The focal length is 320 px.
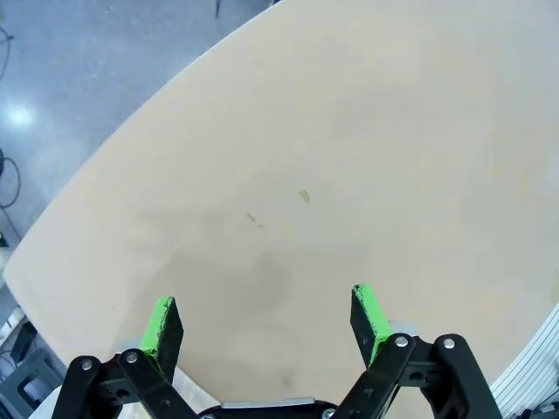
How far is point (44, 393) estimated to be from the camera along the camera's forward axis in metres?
1.203

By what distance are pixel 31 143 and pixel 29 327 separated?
2.979ft

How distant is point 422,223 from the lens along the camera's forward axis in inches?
12.97

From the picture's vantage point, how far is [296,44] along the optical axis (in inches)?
12.40

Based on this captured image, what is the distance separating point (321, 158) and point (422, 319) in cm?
22.1

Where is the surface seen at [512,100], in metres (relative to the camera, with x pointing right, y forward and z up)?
(0.318, 0.330, 0.154)

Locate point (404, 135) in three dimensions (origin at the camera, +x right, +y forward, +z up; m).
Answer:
(0.138, 0.325, 0.086)

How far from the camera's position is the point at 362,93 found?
321 millimetres

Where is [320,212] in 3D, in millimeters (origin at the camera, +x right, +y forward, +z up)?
(42, 323, 1)

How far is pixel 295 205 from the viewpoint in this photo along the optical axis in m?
0.322

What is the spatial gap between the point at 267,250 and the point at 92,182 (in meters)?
0.210

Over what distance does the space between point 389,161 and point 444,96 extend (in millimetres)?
115

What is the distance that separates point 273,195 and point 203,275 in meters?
0.111

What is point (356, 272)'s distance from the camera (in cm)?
32.8

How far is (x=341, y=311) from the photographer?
1.077 ft

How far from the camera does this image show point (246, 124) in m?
0.316

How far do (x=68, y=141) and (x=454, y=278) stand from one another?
4.773 feet

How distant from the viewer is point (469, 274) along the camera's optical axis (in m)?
0.335
